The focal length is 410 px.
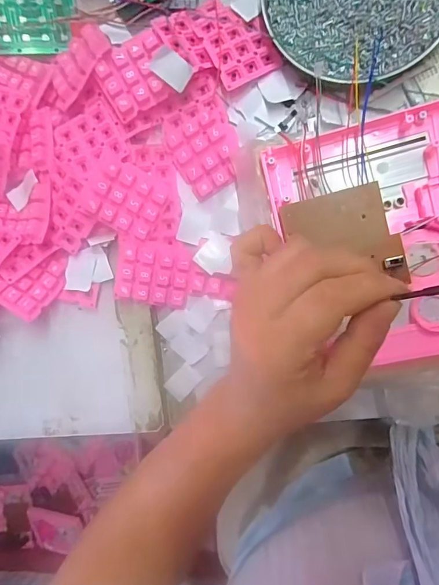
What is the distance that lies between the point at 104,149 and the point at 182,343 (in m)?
0.166

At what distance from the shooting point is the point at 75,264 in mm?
338

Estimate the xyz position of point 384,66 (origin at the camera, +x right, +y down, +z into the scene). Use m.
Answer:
(0.121, -0.165, 0.300)

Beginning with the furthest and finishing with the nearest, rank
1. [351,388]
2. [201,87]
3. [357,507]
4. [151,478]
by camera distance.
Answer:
[201,87]
[151,478]
[357,507]
[351,388]

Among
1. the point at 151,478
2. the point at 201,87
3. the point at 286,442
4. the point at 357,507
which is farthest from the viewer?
the point at 286,442

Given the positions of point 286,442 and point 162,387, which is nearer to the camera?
point 162,387

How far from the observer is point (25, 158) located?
31.8 centimetres

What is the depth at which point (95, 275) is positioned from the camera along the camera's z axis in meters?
0.333

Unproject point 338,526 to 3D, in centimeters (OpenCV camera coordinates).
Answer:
(7.1, 13.9, 24.4)

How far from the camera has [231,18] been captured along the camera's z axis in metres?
0.312

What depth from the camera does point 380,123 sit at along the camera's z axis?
11.18 inches

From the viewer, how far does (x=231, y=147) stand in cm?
31.8

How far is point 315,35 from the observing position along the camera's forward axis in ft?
1.015

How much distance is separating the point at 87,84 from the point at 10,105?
2.41 inches

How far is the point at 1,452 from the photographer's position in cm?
108.4

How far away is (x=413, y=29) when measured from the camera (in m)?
0.289

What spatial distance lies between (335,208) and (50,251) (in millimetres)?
224

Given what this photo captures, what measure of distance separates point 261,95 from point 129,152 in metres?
0.113

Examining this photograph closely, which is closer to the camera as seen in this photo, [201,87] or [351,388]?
[351,388]

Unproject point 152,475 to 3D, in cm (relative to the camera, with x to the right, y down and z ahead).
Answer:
(-4.7, 12.8, 28.7)

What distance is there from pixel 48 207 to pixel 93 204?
3.9 cm

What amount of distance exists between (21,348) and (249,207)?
232 millimetres

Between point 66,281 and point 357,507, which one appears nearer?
point 357,507
